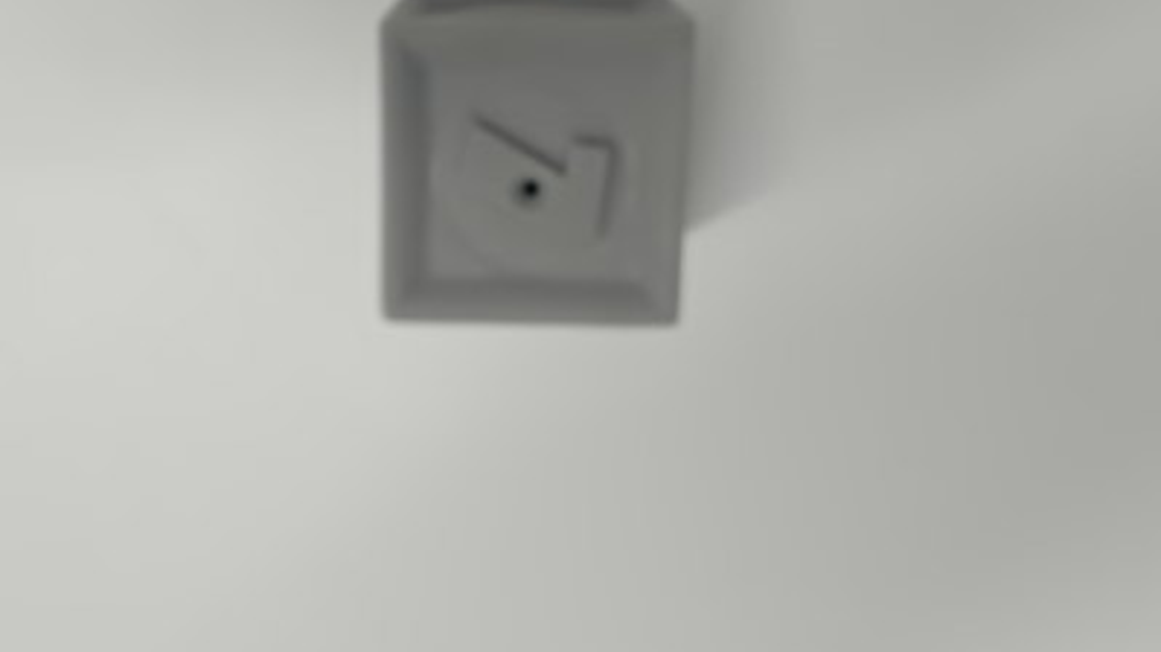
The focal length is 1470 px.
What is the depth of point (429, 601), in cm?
34.1
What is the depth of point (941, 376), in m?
0.322
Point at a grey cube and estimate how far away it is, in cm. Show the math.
Pixel: (536, 106)
Endpoints: (385, 157), (685, 157)
Apparent span = 685 − 385 = 300 px
True span ≈ 5.3 cm
Distance from the camera = focal length × true span ÷ apparent span = 1470 × 5.3 ÷ 300 = 26.0 cm
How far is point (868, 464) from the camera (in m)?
0.329
